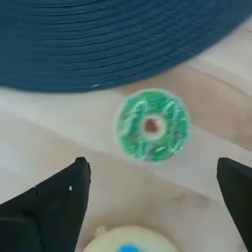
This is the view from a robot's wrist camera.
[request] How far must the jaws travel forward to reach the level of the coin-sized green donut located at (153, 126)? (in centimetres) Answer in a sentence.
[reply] The remaining forward travel before the fingers are even with the coin-sized green donut located at (153, 126) is 3.0 cm.
